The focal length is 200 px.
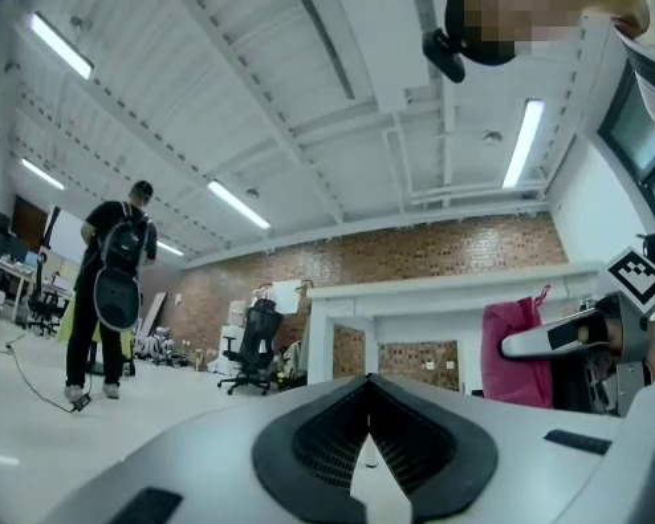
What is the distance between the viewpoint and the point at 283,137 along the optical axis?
2162 millimetres

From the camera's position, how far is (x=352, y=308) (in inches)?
20.23

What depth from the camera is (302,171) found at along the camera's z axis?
259.0cm

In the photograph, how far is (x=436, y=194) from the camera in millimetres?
2509

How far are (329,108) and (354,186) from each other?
4.076ft

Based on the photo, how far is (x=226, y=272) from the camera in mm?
4552

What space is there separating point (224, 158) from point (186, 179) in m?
0.74

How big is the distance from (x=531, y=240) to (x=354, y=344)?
2937 millimetres

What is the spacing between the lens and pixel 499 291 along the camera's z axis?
35.4cm

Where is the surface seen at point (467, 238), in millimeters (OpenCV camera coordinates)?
(1974, -374, 2439)

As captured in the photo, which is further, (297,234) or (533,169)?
(297,234)

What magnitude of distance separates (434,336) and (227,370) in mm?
3540

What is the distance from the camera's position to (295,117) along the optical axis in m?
2.08

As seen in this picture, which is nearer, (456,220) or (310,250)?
(456,220)

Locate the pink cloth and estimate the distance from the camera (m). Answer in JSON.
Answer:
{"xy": [515, 381], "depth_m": 0.136}

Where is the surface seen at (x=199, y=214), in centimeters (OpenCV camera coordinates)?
(-267.1, -100.2, 392.6)

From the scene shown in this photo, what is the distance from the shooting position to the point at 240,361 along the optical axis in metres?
2.14

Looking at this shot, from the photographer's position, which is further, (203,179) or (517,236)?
(203,179)
